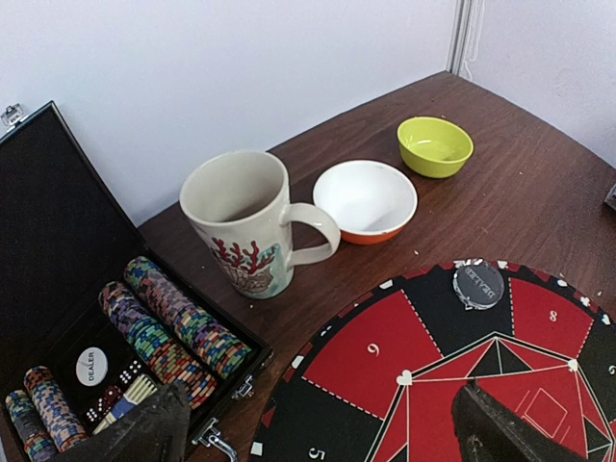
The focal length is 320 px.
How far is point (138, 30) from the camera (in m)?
0.277
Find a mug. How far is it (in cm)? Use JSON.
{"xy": [234, 199], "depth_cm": 31.3}
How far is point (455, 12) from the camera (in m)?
0.598
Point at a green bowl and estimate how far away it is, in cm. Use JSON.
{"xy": [435, 146], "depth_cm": 47.4}
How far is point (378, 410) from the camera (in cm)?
26.7
